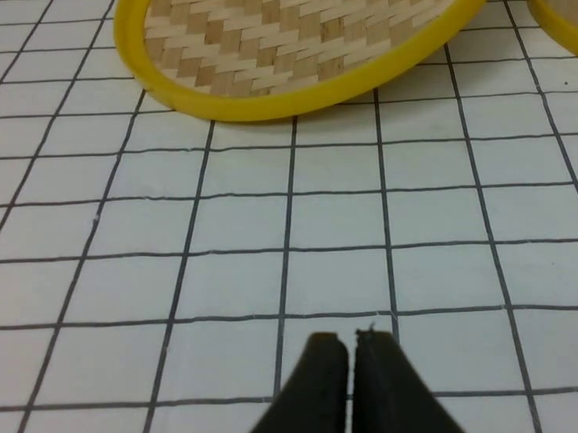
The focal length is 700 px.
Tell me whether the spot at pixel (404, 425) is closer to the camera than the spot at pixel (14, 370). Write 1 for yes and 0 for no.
1
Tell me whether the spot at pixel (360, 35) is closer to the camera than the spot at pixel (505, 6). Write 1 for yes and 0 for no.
1
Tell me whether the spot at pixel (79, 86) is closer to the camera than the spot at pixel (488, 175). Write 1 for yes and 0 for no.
0
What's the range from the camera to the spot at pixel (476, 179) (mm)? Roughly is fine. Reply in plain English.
Depth: 351 millimetres.
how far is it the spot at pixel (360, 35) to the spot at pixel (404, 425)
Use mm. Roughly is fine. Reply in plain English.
353 millimetres or so.
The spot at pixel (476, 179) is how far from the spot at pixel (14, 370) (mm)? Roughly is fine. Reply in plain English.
That's roughly 227 millimetres.
